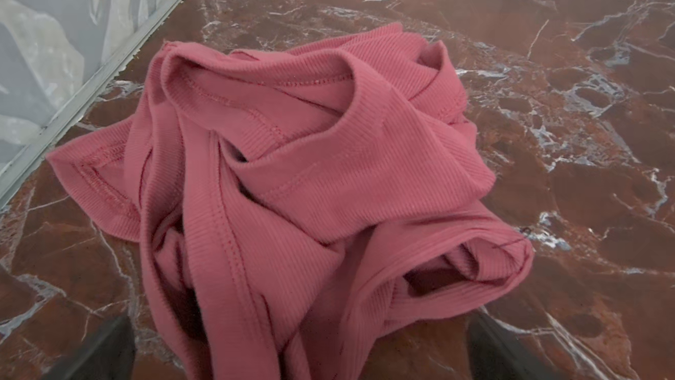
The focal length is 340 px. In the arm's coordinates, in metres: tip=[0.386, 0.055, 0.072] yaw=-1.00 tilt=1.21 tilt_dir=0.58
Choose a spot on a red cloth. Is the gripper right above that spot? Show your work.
Red cloth: at (291, 175)
Where the gripper would land: (306, 370)
Offset right in the image ≈ -0.004 m
Offset up in the image ≈ 0.060 m
Image right, in the arm's axes = (cos(yaw), sin(yaw)) = (cos(-1.00), sin(-1.00)) = (0.540, -0.841)
Image up, in the arm's axes = (-sin(yaw), cos(yaw)) = (0.841, 0.540)
Move = offset right · image right + offset up · image up = -0.004 · (0.540, -0.841) + 0.060 · (0.841, 0.540) = (0.048, 0.036) m
Target = tip + move = (0.386, 0.055) + (0.048, 0.036) = (0.434, 0.091) m
Length of the move = √(0.048² + 0.036²) = 0.060 m
Lined up (within 0.02 m)? 0.060 ≥ 0.02, so no
